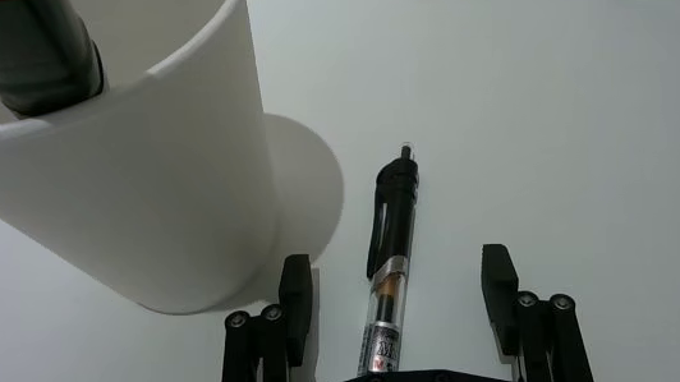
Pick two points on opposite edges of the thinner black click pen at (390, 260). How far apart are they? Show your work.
True size ~ 1.4 cm
Edges: (369, 258), (408, 262)
Size in pixels = sqrt((408 - 369)**2 + (262 - 258)**2) = 39 px
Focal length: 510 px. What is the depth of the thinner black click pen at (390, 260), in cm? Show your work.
Depth = focal length * true size / size in pixels = 510 * 1.4 / 39 = 18.3 cm
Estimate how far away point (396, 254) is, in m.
0.17
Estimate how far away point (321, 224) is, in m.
0.19
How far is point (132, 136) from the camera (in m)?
0.09
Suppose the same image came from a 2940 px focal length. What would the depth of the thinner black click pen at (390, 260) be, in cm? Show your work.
Depth = focal length * true size / size in pixels = 2940 * 1.4 / 39 = 105.5 cm
